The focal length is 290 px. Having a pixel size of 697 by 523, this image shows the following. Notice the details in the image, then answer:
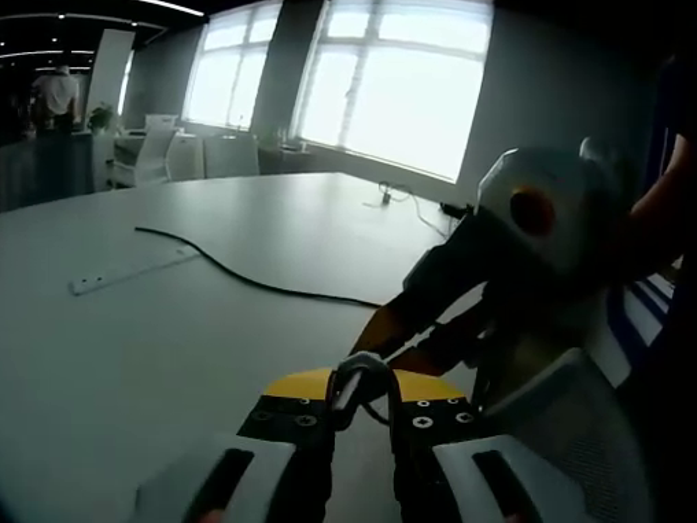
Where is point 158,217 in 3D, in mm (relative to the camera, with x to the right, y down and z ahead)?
(-536, -113, 685)

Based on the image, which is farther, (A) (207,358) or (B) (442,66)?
(B) (442,66)

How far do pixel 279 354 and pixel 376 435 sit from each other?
17.2cm

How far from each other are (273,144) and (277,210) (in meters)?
2.036

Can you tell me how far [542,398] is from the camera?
0.833ft

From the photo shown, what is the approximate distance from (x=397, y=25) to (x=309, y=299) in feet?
9.455

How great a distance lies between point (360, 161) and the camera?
257.7cm

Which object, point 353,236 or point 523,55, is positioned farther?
point 523,55

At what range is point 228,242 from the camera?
2.168ft

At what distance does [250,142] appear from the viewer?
193.6 cm

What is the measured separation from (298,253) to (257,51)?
3768 mm

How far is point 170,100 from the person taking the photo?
13.248 ft

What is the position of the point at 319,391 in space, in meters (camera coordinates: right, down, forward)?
(-0.011, 0.045, 0.094)

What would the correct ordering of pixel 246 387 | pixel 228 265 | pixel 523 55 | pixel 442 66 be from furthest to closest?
pixel 442 66 > pixel 523 55 > pixel 228 265 > pixel 246 387

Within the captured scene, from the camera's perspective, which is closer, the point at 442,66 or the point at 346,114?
the point at 442,66

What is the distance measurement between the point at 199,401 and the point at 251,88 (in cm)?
392.1

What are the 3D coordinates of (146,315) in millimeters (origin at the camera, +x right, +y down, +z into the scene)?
(-312, 88, 364)

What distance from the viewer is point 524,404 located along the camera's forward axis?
10.71 inches

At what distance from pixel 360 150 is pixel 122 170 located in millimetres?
2285

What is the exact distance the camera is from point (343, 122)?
2.662 meters

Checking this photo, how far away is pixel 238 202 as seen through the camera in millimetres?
954

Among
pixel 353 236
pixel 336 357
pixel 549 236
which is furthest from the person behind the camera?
pixel 353 236

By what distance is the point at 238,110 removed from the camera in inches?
131.99
